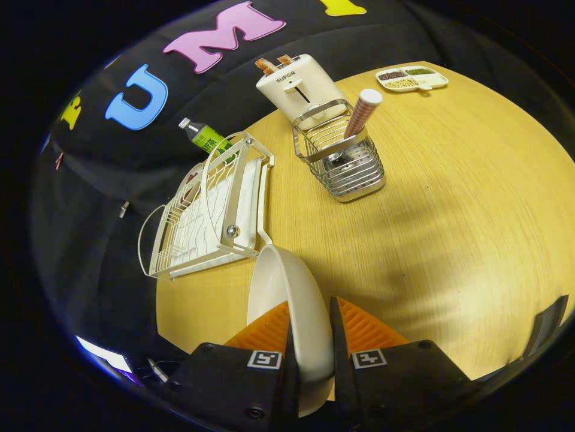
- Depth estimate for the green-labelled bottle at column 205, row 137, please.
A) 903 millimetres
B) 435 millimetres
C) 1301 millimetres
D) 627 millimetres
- B) 435 millimetres
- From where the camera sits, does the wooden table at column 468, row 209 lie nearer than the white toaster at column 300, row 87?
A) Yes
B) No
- A) Yes
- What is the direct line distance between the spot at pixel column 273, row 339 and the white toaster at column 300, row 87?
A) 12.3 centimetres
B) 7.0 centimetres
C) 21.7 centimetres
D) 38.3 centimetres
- D) 38.3 centimetres
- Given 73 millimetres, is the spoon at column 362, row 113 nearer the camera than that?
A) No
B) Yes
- A) No
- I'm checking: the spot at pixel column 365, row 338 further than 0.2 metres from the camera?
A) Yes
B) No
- B) No
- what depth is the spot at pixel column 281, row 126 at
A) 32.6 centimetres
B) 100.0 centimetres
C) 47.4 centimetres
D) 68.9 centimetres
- C) 47.4 centimetres
